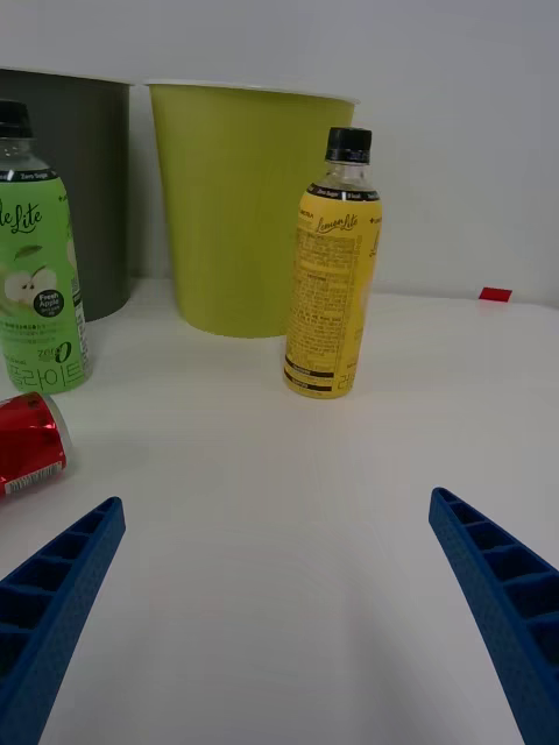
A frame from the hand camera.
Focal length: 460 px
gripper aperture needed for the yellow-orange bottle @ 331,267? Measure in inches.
2.4 inches.
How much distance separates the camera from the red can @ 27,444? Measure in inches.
10.1 inches.
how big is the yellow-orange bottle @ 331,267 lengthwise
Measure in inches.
8.0 inches.
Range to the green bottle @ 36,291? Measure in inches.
12.8 inches.
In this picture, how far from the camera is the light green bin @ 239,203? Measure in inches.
16.1 inches.
